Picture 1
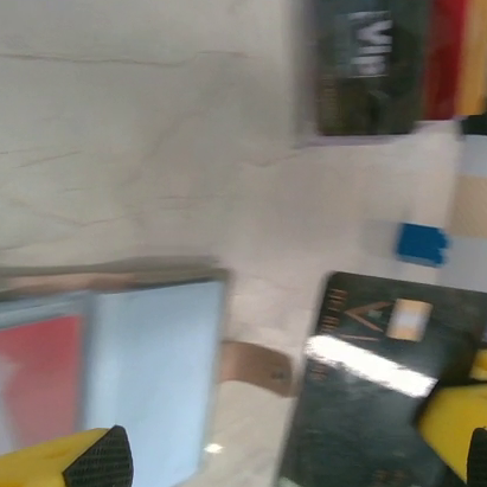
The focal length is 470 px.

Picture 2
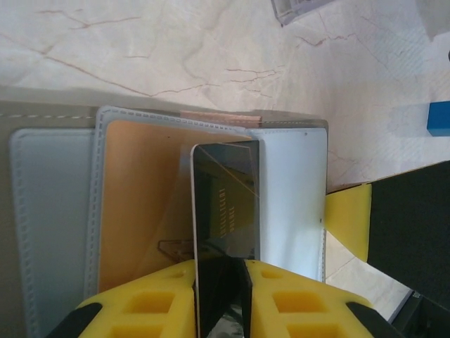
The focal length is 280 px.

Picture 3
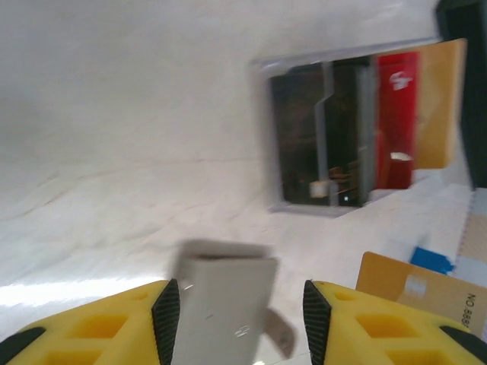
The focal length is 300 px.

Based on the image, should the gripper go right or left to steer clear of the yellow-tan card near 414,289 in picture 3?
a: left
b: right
a

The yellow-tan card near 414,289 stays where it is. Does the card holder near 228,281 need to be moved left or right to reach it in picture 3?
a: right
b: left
a

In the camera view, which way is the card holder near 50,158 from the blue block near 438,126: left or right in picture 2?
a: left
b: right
a

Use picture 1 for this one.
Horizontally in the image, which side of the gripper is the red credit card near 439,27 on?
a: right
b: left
a

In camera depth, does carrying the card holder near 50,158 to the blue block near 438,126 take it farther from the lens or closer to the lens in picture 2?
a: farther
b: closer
a

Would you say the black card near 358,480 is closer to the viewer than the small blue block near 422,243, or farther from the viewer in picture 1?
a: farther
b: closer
b

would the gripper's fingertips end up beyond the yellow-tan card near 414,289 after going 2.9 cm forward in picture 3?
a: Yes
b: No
b

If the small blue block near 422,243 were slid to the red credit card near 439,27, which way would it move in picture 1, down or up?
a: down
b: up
b

